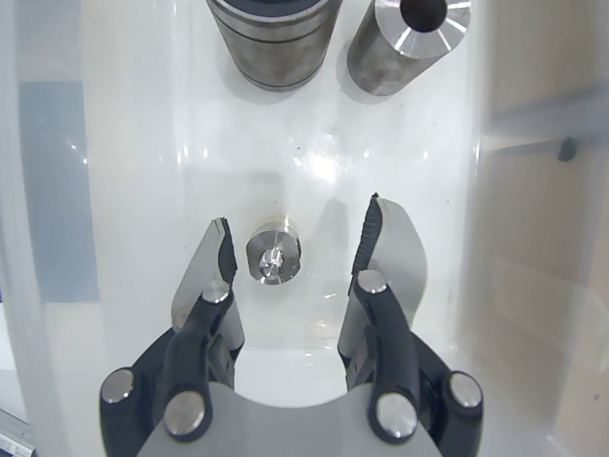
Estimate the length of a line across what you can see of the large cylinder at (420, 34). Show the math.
True size ≈ 3.5 cm
Endpoints: (368, 10), (452, 49)
Size in the image = sqrt((452 - 368)^2 + (49 - 10)^2) = 93 px
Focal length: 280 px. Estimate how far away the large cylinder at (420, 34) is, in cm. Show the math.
Depth = focal length * true size / size in the image = 280 * 3.5 / 93 = 10.5 cm
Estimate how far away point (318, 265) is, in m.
0.167
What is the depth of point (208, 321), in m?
0.080
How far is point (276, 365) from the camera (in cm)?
17.5
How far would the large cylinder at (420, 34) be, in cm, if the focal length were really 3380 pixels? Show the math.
Depth = focal length * true size / size in the image = 3380 * 3.5 / 93 = 127.2 cm
